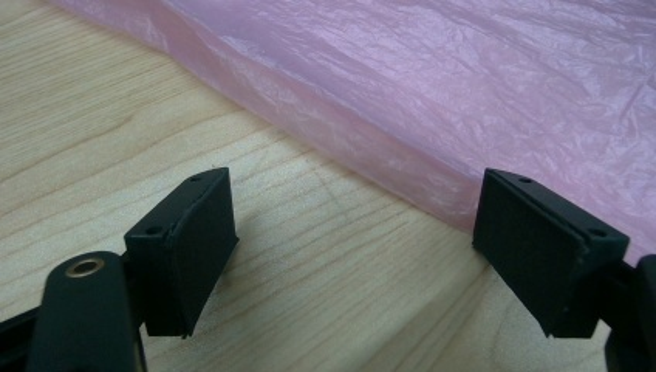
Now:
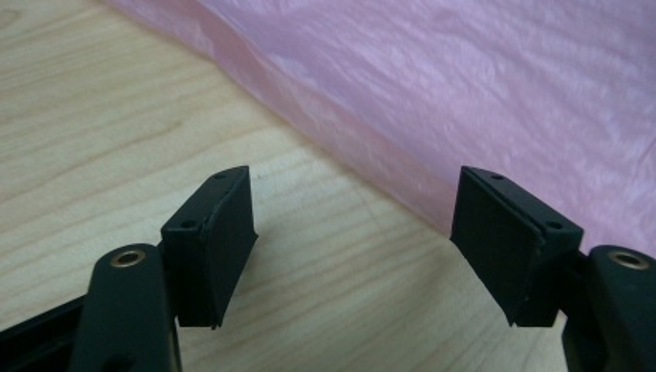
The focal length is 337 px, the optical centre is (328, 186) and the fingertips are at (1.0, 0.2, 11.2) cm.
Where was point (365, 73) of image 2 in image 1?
[325, 55]
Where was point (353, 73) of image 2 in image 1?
[312, 56]
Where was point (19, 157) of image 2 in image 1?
out of view
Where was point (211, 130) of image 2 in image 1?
[163, 123]
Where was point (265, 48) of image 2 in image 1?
[220, 34]
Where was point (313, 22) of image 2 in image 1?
[269, 7]
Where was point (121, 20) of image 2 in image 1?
[67, 19]
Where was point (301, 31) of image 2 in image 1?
[256, 16]
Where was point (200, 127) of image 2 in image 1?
[152, 120]
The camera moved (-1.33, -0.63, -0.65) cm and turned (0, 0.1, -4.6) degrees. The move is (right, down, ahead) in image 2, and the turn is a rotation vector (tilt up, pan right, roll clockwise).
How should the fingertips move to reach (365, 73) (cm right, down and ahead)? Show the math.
Same point in image 1: (325, 55)
Lens distortion: small
Without the rotation = (325, 55) rotated by (0, -0.1, 4.6) degrees = (335, 55)
Disparity in x = 335 - 365 = -30 px
Pixels from centre = 335 - 328 = 7 px
Depth = (focal length × move right - pixels from centre × move ahead) / disparity = (337 × (-1.33) - 7 × (-0.65)) / (-30) = (-448.21 - (-4.55)) / (-30) = -443.66 / (-30) = 14.8 cm
Right of the camera = (x - centre x) × depth / focal length = (365 - 328) × 14.8 / 337 = 1.6 cm
Down from the camera = (y - centre y) × depth / focal length = (73 - 186) × 14.8 / 337 = -5.0 cm
Offset = (right, down, depth) - fingertips = (1.6, -5.0, 14.8) - (1.0, 0.2, 11.2) = (0.6, -5.2, 3.6) cm
Between the fingers? no
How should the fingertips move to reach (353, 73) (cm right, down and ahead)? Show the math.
Same point in image 1: (312, 56)
Lens distortion: small
Without the rotation = (312, 56) rotated by (0, -0.1, 4.6) degrees = (322, 55)
Disparity in x = 322 - 353 = -31 px
Pixels from centre = 322 - 328 = -6 px
Depth = (focal length × move right - pixels from centre × move ahead) / disparity = (337 × (-1.33) - (-6) × (-0.65)) / (-31) = (-448.21 - 3.9) / (-31) = -452.11 / (-31) = 14.6 cm
Right of the camera = (x - centre x) × depth / focal length = (353 - 328) × 14.6 / 337 = 1.1 cm
Down from the camera = (y - centre y) × depth / focal length = (73 - 186) × 14.6 / 337 = -4.9 cm
Offset = (right, down, depth) - fingertips = (1.1, -4.9, 14.6) - (1.0, 0.2, 11.2) = (0.1, -5.1, 3.4) cm
Between the fingers? no
